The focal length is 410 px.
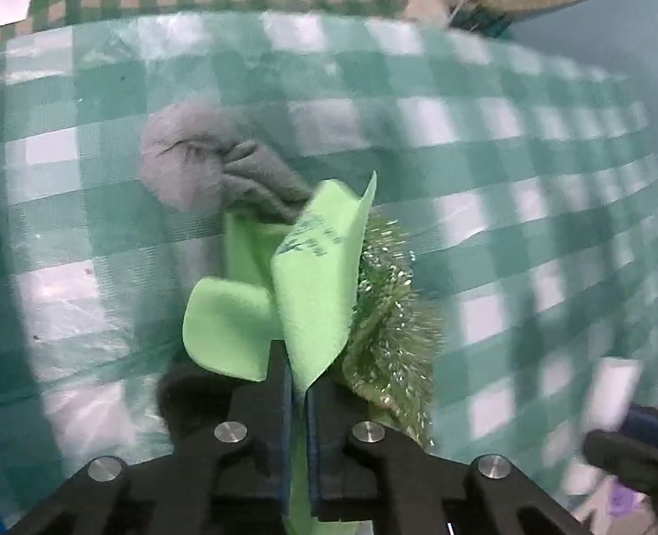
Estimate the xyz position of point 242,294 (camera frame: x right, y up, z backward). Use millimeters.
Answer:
(-28, -9, -132)

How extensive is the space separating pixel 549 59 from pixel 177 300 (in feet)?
1.151

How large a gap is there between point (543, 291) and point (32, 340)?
0.956 feet

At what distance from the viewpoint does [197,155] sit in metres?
0.139

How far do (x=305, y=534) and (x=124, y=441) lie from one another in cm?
8.4

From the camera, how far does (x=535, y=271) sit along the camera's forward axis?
0.247 m

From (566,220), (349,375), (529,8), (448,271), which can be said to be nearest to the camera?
(349,375)

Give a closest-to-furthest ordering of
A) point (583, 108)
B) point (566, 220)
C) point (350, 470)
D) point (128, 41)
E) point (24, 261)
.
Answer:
point (350, 470) → point (24, 261) → point (128, 41) → point (566, 220) → point (583, 108)

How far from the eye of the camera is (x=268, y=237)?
6.33 inches

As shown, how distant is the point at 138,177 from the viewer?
6.14 inches

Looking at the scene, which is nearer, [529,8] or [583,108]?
[583,108]

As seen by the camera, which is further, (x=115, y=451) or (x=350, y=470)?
(x=115, y=451)

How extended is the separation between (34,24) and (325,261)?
24.58 inches

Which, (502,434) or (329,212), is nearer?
(329,212)

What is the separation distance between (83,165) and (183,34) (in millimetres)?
82

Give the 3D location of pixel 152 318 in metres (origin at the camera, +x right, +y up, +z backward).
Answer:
(-0.072, -0.022, -0.154)

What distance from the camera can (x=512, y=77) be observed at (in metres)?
0.261

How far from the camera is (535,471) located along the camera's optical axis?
0.781 ft

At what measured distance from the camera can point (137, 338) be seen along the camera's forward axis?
15.1cm

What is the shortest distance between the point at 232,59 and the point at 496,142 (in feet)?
0.568

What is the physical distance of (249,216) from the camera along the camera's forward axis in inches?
6.17

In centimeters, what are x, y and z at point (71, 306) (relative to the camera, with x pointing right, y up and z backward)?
(-10.4, -1.7, -14.1)

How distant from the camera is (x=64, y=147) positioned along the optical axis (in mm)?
143
